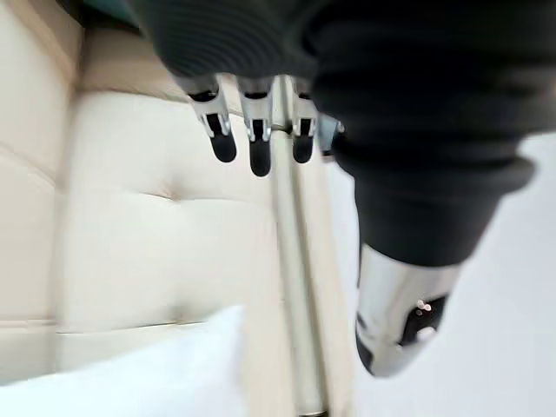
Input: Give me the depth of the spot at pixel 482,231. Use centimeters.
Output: 6.9
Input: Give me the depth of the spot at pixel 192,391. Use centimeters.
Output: 25.4
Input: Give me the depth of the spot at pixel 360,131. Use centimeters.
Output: 6.3
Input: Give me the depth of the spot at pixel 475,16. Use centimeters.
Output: 4.0
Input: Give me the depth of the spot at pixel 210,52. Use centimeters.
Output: 7.2
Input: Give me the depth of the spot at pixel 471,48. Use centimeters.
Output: 4.3
